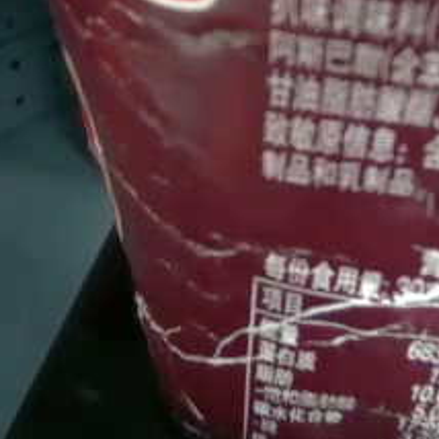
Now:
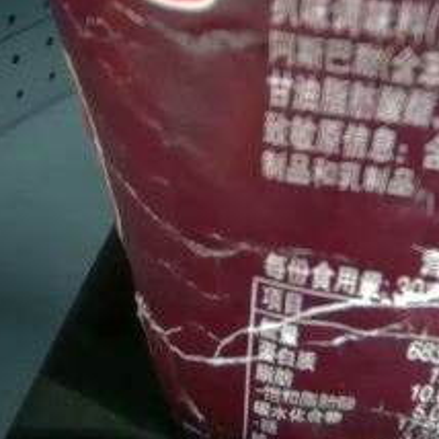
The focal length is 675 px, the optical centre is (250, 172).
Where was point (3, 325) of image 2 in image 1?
[29, 315]
